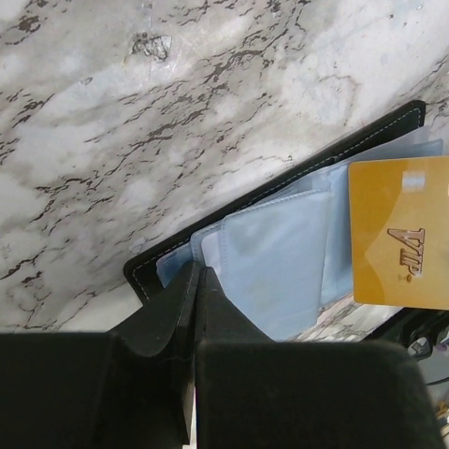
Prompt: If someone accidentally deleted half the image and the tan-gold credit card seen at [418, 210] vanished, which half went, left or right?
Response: Right.

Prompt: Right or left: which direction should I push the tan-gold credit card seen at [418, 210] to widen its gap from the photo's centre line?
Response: Right.

